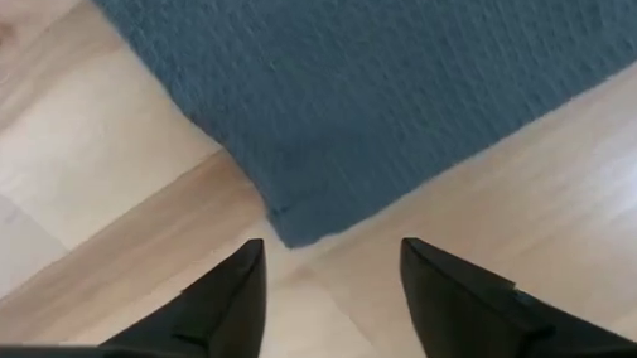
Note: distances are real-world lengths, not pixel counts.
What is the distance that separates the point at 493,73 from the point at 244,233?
0.271 ft

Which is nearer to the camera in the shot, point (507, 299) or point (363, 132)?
point (507, 299)

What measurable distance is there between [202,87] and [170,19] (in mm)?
17

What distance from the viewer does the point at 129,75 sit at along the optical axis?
98mm

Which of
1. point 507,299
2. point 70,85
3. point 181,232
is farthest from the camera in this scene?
point 181,232

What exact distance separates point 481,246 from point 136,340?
0.373ft

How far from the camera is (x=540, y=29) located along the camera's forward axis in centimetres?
10.9

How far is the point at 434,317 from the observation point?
0.278ft

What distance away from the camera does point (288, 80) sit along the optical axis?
10.4cm

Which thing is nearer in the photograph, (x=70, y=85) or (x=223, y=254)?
(x=70, y=85)

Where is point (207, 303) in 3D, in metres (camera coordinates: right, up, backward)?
(-0.019, -0.021, -0.067)

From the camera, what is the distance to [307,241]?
12.5cm

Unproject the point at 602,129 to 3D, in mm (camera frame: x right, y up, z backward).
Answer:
(83, 15, -124)

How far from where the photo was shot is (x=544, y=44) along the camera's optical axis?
11.1 cm

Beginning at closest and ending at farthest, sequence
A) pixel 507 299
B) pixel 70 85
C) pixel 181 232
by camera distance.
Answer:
pixel 507 299, pixel 70 85, pixel 181 232

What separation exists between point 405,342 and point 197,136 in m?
0.106

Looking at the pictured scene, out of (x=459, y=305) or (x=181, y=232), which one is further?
(x=181, y=232)

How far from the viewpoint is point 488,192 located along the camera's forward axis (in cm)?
12.8

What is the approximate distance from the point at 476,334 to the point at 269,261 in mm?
71

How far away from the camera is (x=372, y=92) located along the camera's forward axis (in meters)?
0.109

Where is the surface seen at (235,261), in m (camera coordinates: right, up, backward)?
(-0.018, -0.017, -0.085)

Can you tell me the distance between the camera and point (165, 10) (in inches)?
3.67

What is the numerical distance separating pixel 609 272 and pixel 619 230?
1.8 centimetres
